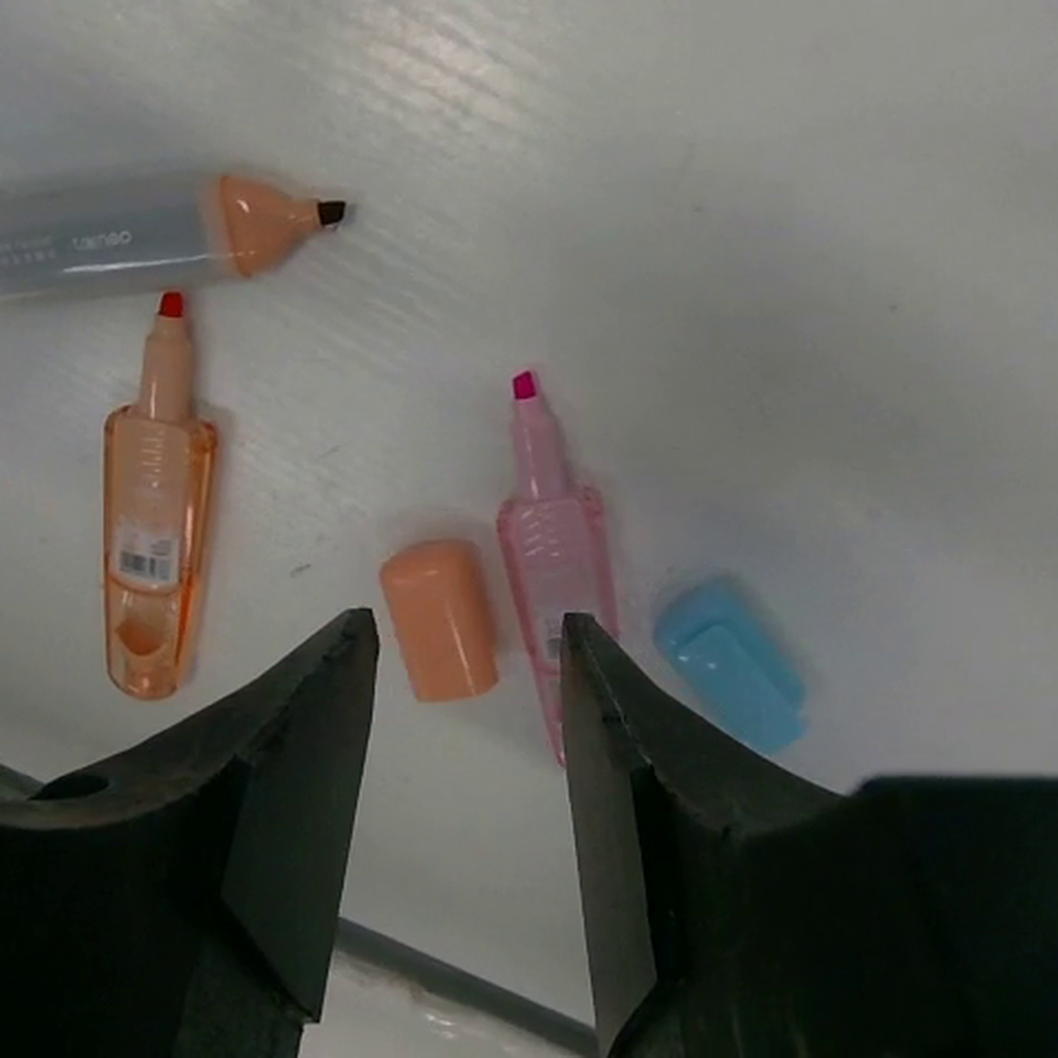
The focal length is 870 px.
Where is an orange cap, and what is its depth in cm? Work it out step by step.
Pixel: (439, 624)
Opposite edges: (423, 543), (461, 697)
Span in the image = √((461 - 423)² + (697 - 543)²) = 159 px
True span ≈ 4.2 cm
Depth = focal length · true span / span in the image = 870 · 4.2 / 159 = 23.0 cm
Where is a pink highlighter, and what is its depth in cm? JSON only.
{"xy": [549, 563], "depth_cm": 21.7}
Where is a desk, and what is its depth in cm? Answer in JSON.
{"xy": [920, 265], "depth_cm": 19.7}
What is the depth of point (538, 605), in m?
0.221
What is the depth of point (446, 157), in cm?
19.6
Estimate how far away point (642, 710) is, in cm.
9.8
